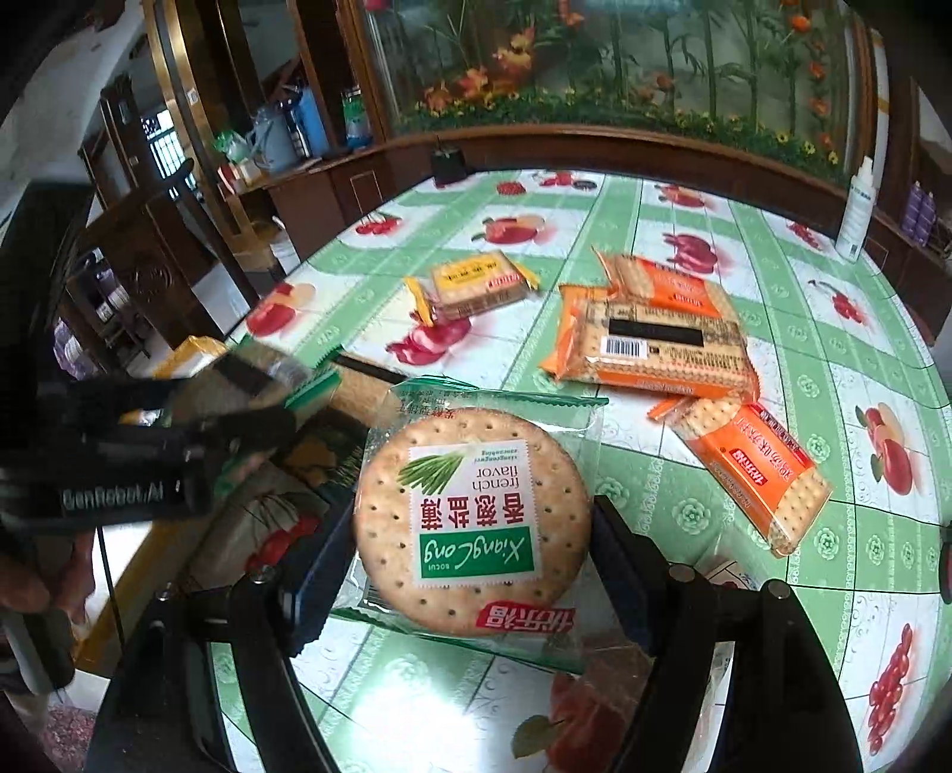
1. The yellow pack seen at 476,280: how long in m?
0.096 m.
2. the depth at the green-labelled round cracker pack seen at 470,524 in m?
0.100 m.
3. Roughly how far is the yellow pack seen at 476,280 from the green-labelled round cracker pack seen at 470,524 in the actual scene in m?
0.225 m.
